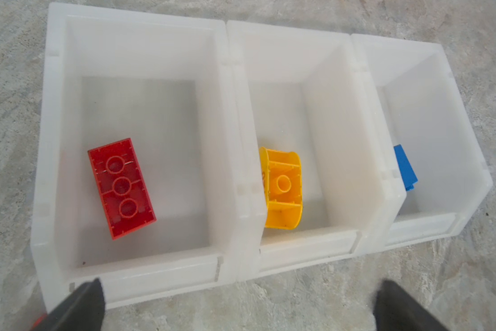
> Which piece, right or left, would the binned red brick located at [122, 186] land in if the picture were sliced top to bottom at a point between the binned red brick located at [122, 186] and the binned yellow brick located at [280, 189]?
Left
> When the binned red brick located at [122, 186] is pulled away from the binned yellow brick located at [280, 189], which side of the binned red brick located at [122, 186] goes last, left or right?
Right
